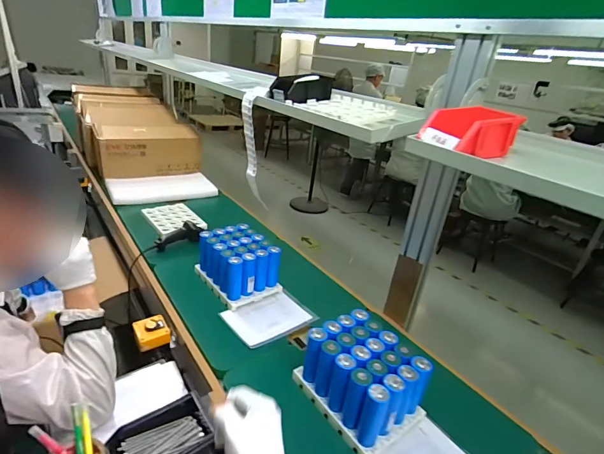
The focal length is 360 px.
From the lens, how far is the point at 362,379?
656mm

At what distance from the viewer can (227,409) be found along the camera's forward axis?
16.64 inches

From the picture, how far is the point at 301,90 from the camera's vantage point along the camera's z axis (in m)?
1.022

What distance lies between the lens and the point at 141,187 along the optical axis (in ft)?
5.488

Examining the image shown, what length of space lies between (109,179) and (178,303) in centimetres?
99.1

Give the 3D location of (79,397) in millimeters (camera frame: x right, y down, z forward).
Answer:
(-406, 311, 649)

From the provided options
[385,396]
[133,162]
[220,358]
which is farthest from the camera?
[133,162]

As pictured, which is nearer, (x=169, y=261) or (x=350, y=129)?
(x=350, y=129)

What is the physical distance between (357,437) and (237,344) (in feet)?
1.192

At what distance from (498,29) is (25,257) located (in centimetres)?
101.4

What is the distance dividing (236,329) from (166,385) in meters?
0.206

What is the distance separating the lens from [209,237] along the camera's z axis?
108.7 centimetres

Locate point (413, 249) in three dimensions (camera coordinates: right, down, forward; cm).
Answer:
(30.6, 6.2, 97.4)

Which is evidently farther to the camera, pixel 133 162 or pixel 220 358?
pixel 133 162

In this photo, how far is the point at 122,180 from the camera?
1727 mm

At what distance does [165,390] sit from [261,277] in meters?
0.384

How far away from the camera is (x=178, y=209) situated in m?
1.553

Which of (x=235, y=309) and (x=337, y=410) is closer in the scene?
(x=337, y=410)

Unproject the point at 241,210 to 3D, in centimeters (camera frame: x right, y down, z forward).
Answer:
(-30.4, -8.5, 179.8)

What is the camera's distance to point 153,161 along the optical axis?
1.808 metres

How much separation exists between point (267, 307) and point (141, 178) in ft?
3.627

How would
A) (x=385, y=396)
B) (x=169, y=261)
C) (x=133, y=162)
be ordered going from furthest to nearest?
(x=133, y=162) → (x=169, y=261) → (x=385, y=396)

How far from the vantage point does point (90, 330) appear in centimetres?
71.1
